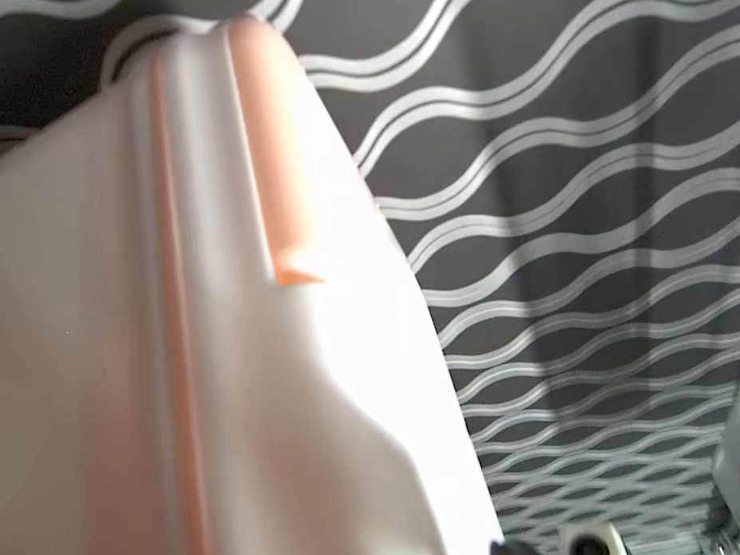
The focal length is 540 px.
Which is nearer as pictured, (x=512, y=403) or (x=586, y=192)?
(x=586, y=192)

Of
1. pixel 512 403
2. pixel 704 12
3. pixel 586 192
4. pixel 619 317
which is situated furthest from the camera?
pixel 512 403

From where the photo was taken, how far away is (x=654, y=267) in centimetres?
37.2

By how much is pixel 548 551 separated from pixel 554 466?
0.947ft

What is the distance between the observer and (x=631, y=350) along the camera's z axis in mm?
449

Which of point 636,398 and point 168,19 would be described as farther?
point 636,398

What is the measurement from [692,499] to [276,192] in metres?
0.777

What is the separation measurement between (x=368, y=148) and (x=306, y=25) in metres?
0.061

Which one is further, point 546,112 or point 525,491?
point 525,491

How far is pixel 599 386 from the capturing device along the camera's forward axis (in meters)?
0.482

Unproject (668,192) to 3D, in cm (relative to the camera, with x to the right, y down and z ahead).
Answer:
(14.6, -4.1, 31.9)

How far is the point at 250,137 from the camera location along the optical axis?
126 millimetres

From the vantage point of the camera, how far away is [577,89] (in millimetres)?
252

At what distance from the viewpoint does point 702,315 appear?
0.429 metres

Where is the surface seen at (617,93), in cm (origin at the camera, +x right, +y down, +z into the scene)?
(10.0, -7.4, 26.0)

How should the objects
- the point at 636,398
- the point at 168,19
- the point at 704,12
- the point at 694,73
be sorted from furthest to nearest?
the point at 636,398 > the point at 694,73 > the point at 704,12 > the point at 168,19

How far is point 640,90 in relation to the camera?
0.263 metres

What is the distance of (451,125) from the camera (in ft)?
0.806

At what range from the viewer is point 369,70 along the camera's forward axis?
21.5cm

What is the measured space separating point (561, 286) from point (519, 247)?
5.6cm

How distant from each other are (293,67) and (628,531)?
2.720 ft

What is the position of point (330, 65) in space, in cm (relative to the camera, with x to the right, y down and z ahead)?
(-1.7, -7.7, 20.9)

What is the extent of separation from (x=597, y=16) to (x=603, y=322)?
0.226 meters
